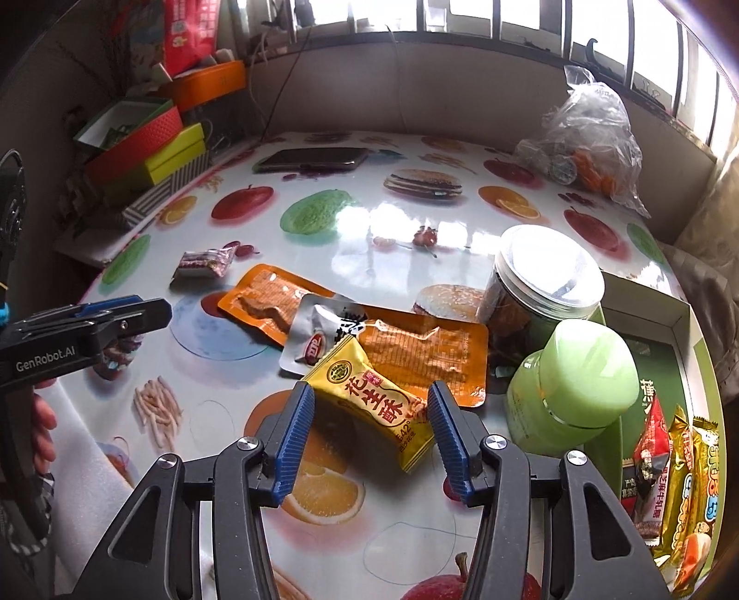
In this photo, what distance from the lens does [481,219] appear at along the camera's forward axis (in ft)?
0.849

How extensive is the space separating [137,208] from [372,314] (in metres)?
0.446

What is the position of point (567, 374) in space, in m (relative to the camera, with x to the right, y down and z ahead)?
(0.076, 0.023, 0.088)

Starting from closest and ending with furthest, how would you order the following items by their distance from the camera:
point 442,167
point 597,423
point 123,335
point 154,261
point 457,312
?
point 597,423, point 123,335, point 457,312, point 154,261, point 442,167

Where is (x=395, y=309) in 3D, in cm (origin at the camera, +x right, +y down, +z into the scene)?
(1.9, -0.4, 19.2)

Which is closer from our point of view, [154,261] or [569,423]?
[569,423]

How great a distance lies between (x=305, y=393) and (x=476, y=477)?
7.3 cm

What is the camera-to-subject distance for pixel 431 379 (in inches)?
6.10

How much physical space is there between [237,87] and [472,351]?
67.6 centimetres

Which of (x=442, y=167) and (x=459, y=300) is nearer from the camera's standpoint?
(x=459, y=300)

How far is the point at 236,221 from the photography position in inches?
11.10

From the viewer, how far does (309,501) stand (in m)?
0.119

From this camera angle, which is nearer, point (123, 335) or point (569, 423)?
point (569, 423)

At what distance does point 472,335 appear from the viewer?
166mm

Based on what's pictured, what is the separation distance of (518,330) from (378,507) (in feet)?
0.409

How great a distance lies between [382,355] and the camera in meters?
0.160

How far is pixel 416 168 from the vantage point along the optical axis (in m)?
0.342

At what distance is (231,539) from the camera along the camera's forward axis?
0.040 m

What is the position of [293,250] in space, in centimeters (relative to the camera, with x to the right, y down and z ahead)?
(-6.6, -5.6, 23.9)

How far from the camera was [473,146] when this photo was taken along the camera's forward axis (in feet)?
1.353

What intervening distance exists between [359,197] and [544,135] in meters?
0.316

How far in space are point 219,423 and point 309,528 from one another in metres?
0.081

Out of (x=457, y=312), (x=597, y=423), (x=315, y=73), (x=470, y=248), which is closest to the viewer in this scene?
(x=597, y=423)
